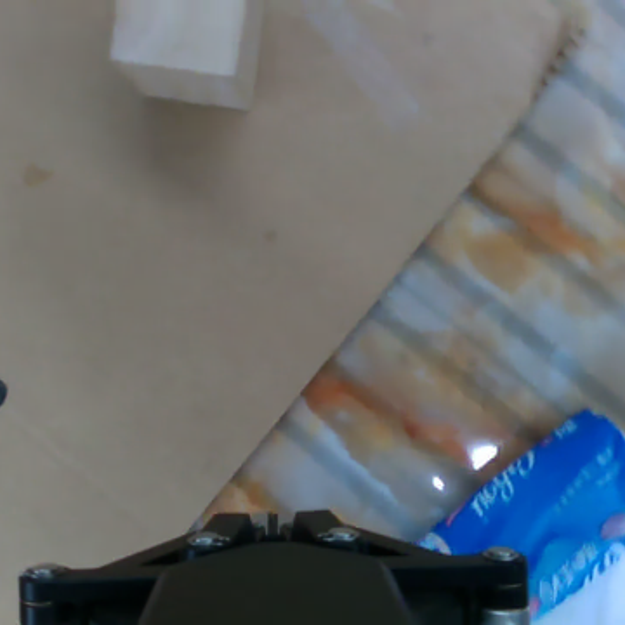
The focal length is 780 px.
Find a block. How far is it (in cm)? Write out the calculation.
Pixel: (186, 46)
Edges: (114, 40), (257, 55)
Apparent span = √((257 - 114)² + (55 - 40)²) = 144 px
True span ≈ 7.1 cm
Depth = focal length · true span / apparent span = 780 · 7.1 / 144 = 38.5 cm
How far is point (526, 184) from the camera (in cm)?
41.9
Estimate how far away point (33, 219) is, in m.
0.433
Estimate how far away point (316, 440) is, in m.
0.432
